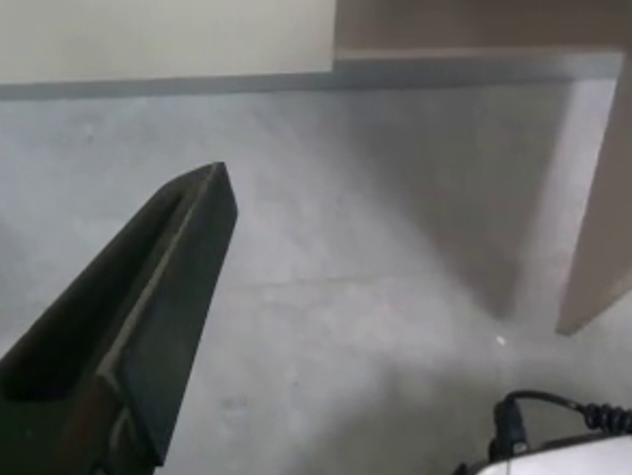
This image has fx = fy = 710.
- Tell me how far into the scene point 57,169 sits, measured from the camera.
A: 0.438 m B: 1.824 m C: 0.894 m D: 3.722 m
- C: 0.894 m
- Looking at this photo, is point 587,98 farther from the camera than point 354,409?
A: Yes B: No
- A: Yes
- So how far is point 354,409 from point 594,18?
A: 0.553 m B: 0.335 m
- A: 0.553 m
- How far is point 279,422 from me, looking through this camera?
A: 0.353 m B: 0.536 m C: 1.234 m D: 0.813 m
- D: 0.813 m
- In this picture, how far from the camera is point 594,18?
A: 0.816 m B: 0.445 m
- A: 0.816 m
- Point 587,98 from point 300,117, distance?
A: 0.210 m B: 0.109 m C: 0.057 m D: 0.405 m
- D: 0.405 m
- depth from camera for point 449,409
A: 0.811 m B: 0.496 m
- A: 0.811 m
